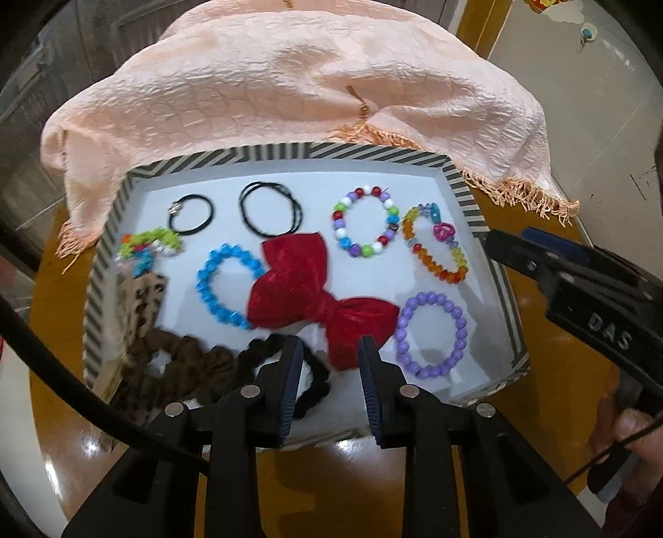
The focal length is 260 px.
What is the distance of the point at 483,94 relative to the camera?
0.190m

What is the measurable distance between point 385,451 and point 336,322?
10.4cm

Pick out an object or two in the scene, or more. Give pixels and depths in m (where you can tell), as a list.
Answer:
- striped-rim tray [460, 182]: 0.219 m
- multicolour bead bracelet [365, 221]
- blue bead bracelet [206, 285]
- red bow [314, 298]: 0.167 m
- peach fringed cloth [289, 83]: 0.201 m
- orange-rainbow bracelet [435, 248]

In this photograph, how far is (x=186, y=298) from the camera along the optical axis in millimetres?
173

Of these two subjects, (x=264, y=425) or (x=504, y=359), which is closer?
(x=264, y=425)

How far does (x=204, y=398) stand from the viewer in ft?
0.436

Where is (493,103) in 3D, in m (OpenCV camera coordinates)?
(0.184, -0.198, 0.194)

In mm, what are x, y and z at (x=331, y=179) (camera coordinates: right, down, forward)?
(0, -95, 234)

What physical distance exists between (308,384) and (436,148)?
0.307m

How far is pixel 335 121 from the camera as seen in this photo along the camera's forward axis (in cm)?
26.8

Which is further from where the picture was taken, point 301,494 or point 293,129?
point 293,129

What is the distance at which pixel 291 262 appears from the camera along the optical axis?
0.175 meters

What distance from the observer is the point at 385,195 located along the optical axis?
0.228 metres

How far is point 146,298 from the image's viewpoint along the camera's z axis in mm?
153

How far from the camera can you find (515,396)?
0.572ft

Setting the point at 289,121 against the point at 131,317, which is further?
the point at 289,121

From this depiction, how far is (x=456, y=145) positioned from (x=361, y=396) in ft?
1.024

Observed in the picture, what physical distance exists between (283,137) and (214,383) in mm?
260
